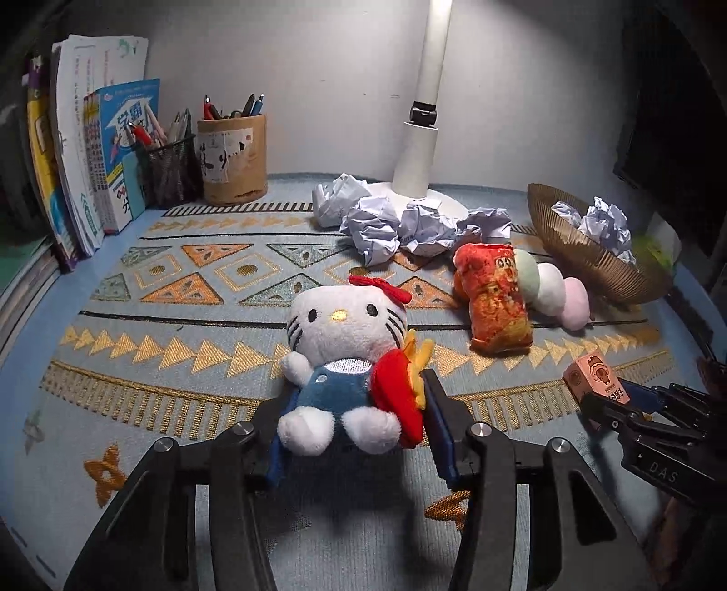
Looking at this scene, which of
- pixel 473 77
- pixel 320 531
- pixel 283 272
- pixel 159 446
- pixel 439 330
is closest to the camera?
pixel 159 446

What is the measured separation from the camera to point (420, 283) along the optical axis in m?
0.24

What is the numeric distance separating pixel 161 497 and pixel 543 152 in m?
0.59

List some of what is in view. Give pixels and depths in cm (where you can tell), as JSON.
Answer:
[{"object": "carton", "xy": [595, 378]}, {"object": "white cat plush", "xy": [346, 328], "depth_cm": 10.6}, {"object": "patterned mat", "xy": [182, 355], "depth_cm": 15.9}]

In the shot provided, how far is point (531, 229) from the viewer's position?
0.38 metres

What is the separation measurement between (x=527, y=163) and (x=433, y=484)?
0.51 m

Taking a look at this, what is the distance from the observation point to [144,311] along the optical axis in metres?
0.18

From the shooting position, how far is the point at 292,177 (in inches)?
15.74

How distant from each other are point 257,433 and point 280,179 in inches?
16.14

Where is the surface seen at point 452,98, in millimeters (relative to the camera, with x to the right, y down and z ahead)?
(139, -309, 321)

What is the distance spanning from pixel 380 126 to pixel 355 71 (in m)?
0.10

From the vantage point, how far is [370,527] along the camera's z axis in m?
0.10

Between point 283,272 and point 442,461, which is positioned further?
point 283,272

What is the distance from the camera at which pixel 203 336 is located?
0.568 feet

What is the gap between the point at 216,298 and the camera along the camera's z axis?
0.665 ft

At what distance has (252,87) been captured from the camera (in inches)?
11.54

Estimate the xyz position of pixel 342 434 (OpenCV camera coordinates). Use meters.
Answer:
(-0.006, 0.045, 0.088)

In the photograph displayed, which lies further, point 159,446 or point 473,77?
point 473,77
